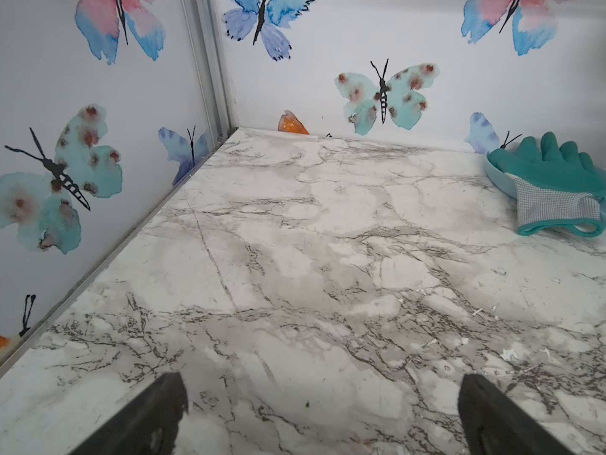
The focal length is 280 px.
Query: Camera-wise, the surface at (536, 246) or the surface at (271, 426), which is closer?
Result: In the depth comparison of the surface at (536, 246) and the surface at (271, 426), the closer one is the surface at (271, 426).
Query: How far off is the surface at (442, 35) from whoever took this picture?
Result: The surface at (442, 35) sits 36 cm from the camera.
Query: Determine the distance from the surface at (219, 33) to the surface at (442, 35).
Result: The straight-line distance between the surface at (219, 33) and the surface at (442, 35) is 32 cm.
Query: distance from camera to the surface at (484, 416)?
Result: Looking through the camera, the surface at (484, 416) is about 8 cm away.
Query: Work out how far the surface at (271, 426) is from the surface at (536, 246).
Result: Measured point to point, the surface at (271, 426) and the surface at (536, 246) are 29 cm apart.
